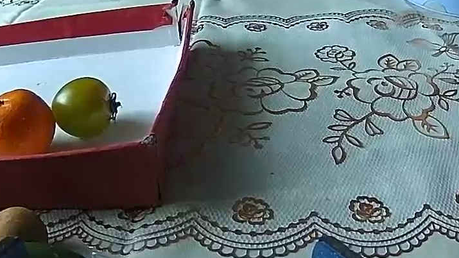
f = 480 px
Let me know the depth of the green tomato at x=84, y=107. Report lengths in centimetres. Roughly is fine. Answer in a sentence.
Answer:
Its depth is about 26 cm.
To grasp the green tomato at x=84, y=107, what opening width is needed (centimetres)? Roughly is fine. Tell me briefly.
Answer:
roughly 3 cm
